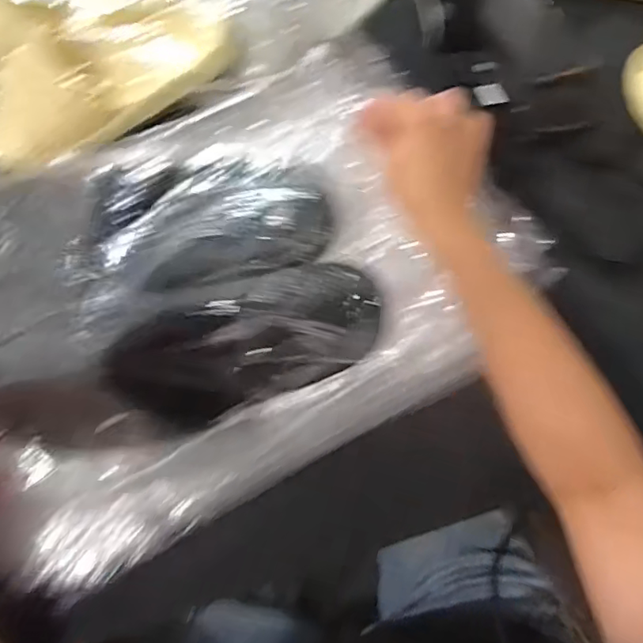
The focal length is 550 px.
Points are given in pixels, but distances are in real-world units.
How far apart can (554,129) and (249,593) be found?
0.58 meters

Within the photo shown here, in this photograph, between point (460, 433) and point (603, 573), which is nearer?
point (603, 573)

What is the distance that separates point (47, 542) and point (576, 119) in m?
0.57

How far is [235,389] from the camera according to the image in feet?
1.22

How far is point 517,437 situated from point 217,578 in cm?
40.6

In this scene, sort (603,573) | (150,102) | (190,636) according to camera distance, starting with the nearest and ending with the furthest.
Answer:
(603,573), (150,102), (190,636)

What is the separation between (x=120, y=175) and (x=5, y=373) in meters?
0.14

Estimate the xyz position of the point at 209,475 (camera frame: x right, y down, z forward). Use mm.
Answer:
(-73, 105, 433)

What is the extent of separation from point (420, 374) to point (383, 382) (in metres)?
0.03

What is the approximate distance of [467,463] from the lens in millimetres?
653

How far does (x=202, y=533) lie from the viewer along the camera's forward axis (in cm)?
64.4

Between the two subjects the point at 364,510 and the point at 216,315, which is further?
the point at 364,510

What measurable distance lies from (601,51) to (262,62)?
389 millimetres

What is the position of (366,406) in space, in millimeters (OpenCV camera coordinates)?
(39, 62, 439)

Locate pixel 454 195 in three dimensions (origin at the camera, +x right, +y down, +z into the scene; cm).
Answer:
(10.4, -9.8, 40.3)

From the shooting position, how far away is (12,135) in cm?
52.9

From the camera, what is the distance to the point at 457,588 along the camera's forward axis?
0.60 metres

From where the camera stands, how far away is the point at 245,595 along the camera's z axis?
65.0cm

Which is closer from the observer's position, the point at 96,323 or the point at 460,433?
the point at 96,323

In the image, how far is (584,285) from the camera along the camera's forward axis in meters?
0.47

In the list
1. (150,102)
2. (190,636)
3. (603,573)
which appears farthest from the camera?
(190,636)

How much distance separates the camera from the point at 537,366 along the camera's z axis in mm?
354

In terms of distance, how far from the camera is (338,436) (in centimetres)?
44.4
